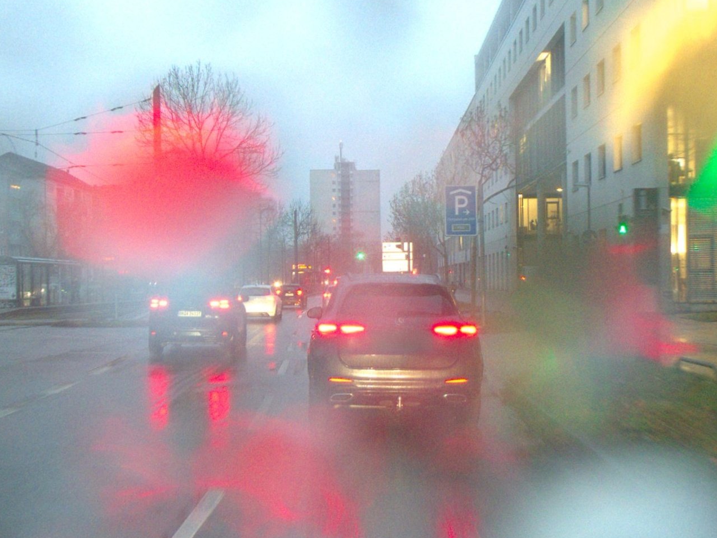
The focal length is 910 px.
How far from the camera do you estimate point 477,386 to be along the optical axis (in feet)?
28.8

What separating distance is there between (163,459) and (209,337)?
36.2ft

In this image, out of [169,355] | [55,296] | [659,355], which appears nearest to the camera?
[659,355]

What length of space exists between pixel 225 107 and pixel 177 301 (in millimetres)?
25845

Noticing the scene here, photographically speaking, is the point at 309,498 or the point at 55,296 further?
the point at 55,296

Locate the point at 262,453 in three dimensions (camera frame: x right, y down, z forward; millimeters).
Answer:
(-903, 1660, 8584)

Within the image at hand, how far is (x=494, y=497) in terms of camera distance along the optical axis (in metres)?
8.54

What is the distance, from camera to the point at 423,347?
8776 mm

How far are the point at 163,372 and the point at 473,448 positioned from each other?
11348 mm

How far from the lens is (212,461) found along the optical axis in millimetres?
8099

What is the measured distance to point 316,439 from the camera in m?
8.65

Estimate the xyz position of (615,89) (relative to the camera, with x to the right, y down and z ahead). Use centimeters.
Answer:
(1058, -703, 3719)

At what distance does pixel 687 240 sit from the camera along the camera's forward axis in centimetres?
3150

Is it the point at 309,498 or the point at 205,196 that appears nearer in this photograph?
the point at 309,498

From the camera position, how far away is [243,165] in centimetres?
4234

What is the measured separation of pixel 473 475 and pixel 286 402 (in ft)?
6.22

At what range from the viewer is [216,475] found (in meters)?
7.32

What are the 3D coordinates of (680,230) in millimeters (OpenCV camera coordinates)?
(11370, -1285, 31730)

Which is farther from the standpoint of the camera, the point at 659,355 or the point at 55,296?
the point at 55,296

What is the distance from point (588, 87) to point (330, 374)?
36790 millimetres

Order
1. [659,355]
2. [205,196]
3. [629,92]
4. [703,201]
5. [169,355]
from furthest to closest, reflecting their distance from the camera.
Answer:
[205,196] → [629,92] → [703,201] → [169,355] → [659,355]

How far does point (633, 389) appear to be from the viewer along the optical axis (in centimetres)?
1056

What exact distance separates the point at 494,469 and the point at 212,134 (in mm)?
39052
